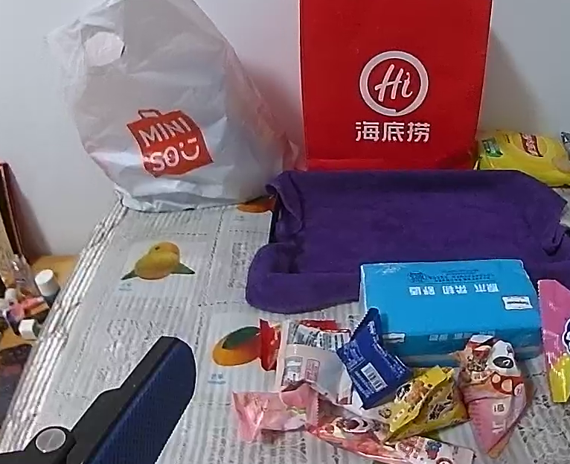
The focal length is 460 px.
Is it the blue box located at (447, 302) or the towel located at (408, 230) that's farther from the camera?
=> towel
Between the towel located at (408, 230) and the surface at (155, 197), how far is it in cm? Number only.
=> 33.4
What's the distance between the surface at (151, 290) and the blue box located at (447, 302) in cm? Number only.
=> 31.0
